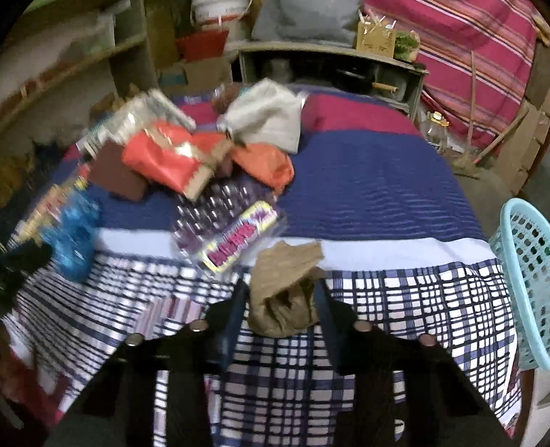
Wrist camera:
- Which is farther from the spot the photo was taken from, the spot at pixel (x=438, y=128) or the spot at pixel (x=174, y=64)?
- That would be the spot at pixel (x=438, y=128).
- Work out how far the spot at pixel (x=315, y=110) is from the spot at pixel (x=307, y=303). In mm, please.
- approx 272 mm
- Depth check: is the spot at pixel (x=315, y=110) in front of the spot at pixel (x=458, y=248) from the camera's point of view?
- nope
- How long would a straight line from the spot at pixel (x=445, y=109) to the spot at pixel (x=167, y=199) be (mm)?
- ~1485 mm
